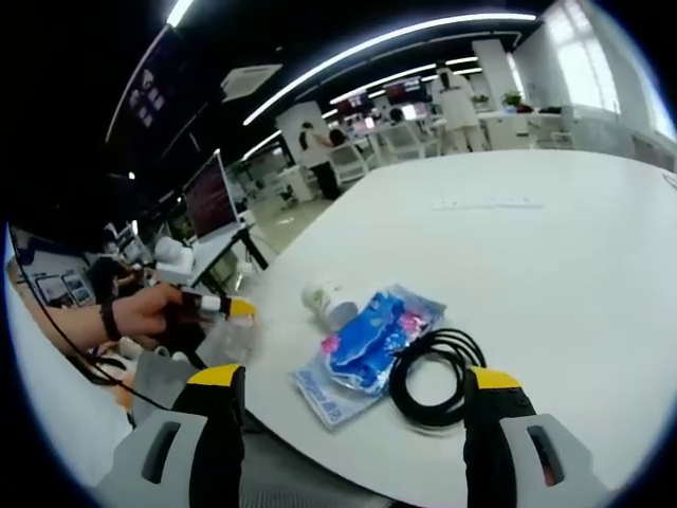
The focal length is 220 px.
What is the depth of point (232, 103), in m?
2.924
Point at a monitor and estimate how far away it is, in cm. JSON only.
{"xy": [209, 205], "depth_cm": 61.9}
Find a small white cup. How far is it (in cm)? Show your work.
Position in the image: (323, 296)
Edge pixels: (316, 315), (341, 290)
Apparent size = sqrt((341 - 316)**2 + (315 - 290)**2) = 35 px
True size ~ 5.6 cm
Distance from the camera = focal length * true size / apparent size = 220 * 5.6 / 35 = 35.2 cm
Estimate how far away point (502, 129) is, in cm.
202.9
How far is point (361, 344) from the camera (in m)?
0.268
